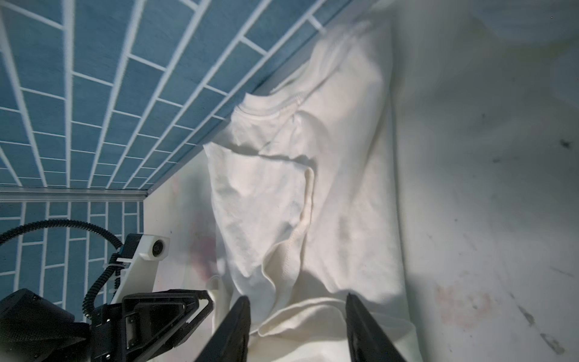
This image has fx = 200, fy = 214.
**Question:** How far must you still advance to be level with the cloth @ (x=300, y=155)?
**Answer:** 14.4 cm

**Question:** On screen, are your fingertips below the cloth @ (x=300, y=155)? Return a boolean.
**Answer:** true

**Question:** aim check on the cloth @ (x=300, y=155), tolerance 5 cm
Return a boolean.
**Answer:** true

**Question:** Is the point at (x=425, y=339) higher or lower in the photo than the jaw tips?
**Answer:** lower

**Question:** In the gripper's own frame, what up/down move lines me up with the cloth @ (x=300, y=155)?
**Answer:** 2.0 cm up

